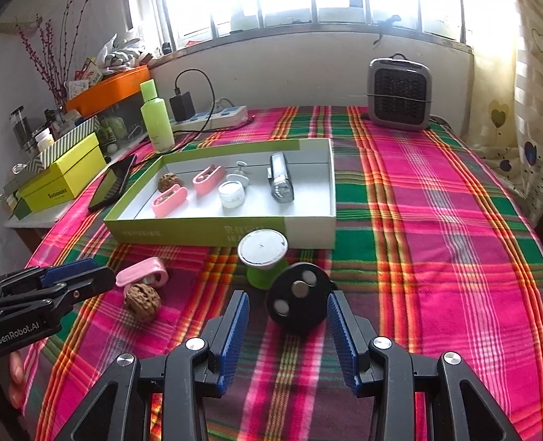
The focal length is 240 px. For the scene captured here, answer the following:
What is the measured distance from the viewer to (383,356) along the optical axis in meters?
0.07

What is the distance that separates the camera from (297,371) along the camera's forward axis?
0.12 meters

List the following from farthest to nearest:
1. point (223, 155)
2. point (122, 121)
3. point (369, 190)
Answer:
point (122, 121)
point (223, 155)
point (369, 190)

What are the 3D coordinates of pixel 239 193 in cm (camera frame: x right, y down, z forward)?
(-3.3, -2.8, 24.7)

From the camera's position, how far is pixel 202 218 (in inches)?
7.52

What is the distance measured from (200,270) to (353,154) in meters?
0.25

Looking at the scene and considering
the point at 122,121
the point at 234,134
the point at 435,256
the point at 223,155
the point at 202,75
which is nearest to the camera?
the point at 435,256

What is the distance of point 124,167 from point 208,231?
1.070 ft

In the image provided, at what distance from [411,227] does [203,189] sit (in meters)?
0.23

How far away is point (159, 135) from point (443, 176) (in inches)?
19.07

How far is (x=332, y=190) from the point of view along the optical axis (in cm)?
19.2

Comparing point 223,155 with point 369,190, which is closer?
point 369,190

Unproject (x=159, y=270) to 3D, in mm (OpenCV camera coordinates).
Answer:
(-92, 40, 180)

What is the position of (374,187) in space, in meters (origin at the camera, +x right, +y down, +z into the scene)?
(0.112, -0.038, 0.246)

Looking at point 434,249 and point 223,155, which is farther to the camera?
point 223,155

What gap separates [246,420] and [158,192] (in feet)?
0.97

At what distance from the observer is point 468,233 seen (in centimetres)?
17.5

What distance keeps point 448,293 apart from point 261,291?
0.14m

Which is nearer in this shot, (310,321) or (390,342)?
(390,342)

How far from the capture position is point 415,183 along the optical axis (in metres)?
0.24

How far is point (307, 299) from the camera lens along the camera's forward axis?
143 millimetres

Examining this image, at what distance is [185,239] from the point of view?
21.4cm

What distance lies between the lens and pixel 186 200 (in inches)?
11.04
